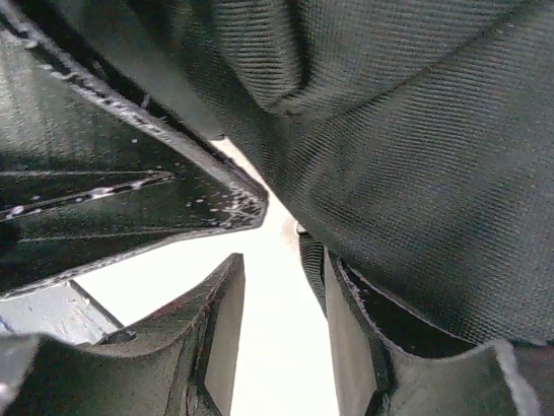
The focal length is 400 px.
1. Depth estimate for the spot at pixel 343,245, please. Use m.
~0.119m
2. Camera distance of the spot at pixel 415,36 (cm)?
~8.1cm
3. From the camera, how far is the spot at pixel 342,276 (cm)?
~11.7cm
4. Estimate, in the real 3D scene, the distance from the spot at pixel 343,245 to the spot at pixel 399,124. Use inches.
~1.6in
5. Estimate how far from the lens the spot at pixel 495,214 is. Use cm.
~9.7cm
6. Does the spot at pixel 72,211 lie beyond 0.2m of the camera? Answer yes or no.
no
